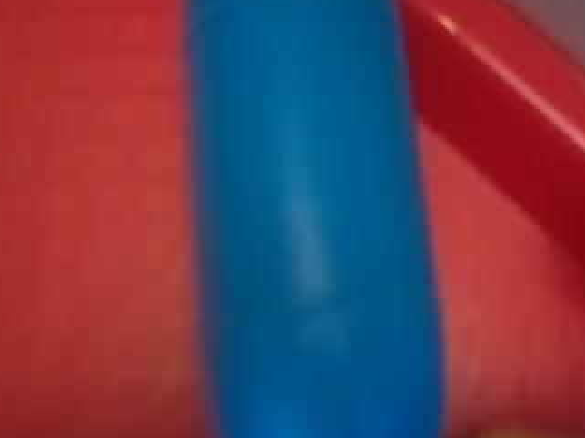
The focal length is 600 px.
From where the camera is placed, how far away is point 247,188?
0.08m

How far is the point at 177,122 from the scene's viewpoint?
0.11m

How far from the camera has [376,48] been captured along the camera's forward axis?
83 mm

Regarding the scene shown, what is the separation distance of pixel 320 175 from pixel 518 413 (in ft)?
0.19

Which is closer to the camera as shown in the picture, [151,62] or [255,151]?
[255,151]

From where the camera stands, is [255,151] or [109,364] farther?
[109,364]

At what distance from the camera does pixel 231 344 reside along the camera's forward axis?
73mm

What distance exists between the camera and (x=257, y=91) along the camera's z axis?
79 mm

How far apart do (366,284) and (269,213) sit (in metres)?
0.01

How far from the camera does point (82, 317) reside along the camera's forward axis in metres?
0.10

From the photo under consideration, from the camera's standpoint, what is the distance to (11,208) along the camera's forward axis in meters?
0.11

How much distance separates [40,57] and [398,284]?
83 mm

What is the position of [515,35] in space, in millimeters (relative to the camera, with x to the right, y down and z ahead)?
(37, -31, 100)

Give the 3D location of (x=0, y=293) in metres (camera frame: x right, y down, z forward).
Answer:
(-0.050, 0.013, 0.105)

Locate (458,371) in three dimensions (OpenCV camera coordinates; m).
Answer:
(0.028, 0.026, 0.100)

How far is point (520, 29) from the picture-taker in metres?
0.10

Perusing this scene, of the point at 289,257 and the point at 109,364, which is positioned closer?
the point at 289,257

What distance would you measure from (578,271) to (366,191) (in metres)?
0.05

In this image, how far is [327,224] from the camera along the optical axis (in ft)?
0.24

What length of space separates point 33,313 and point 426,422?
70 mm

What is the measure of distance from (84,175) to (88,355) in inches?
1.25
